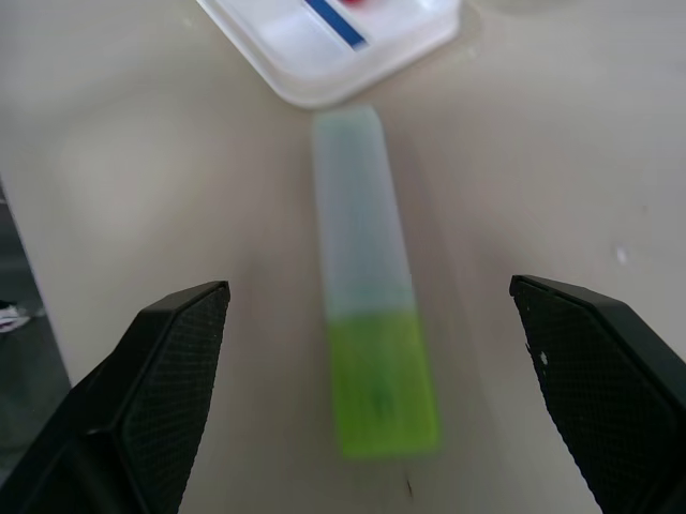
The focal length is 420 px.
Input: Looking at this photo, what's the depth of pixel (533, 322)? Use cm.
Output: It's 9 centimeters away.
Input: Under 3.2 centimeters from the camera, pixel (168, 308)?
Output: no
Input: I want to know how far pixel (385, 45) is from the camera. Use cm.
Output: Depth: 17 centimeters.
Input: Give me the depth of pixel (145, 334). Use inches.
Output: About 3 inches.
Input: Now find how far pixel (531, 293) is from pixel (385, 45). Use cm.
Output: It's about 12 centimeters.
